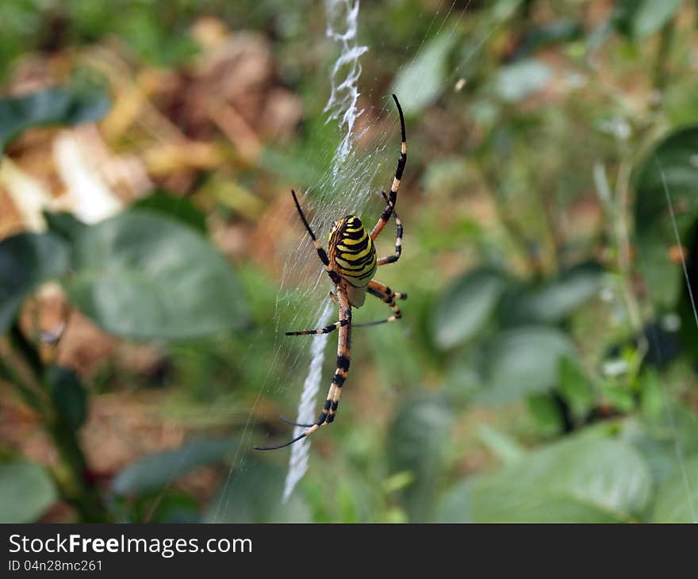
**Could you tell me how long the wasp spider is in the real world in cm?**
Taking its longest dimension, the wasp spider measures about 6.4 centimeters.

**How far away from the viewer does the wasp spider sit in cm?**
The wasp spider lies at roughly 20.2 centimeters from the camera.

